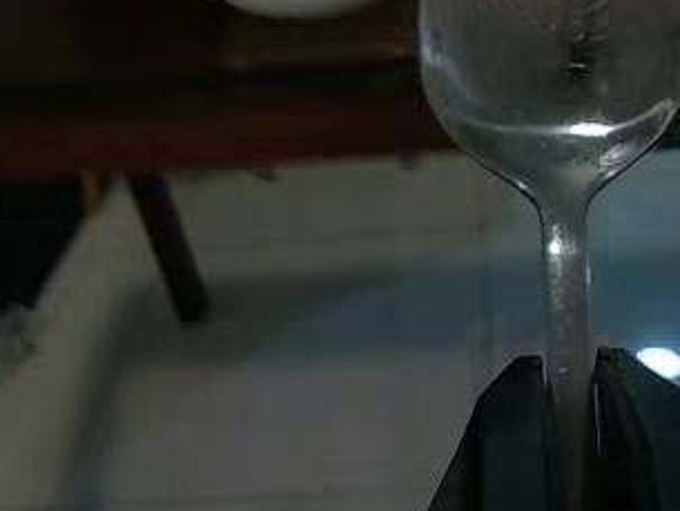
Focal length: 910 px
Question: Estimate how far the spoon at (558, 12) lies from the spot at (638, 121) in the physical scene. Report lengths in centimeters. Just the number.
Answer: 1.9

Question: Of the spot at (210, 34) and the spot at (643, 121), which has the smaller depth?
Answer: spot at (643, 121)

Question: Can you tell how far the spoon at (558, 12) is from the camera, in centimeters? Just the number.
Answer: 12.3

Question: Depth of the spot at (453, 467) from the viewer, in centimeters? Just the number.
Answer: 8.3

